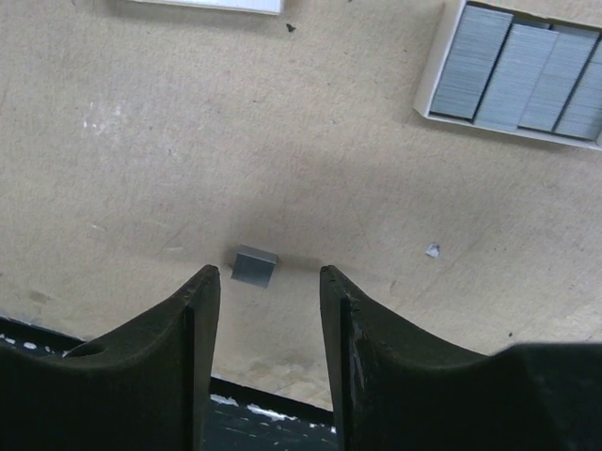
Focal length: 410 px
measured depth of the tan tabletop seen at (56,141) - 13.5 cm
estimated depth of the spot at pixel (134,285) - 16.3 cm
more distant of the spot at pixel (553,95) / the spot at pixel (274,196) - the spot at pixel (274,196)
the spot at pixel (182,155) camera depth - 13.7 cm
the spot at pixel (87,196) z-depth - 14.4 cm
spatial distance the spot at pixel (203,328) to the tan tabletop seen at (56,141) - 8.5 cm
